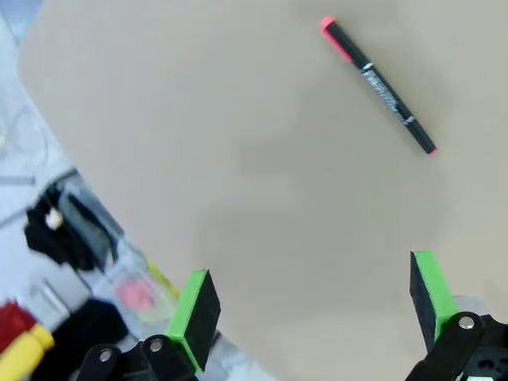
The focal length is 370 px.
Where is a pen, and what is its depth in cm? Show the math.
Position in the image: (379, 86)
Opposite edges: (323, 19), (435, 151)
Size in pixels = sqrt((435 - 323)^2 + (151 - 19)^2) = 173 px
True size ≈ 13.4 cm
Distance from the camera = focal length * true size / size in pixels = 370 * 13.4 / 173 = 28.7 cm
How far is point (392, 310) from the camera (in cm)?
34.4
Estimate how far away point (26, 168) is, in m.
1.609
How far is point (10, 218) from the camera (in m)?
1.781
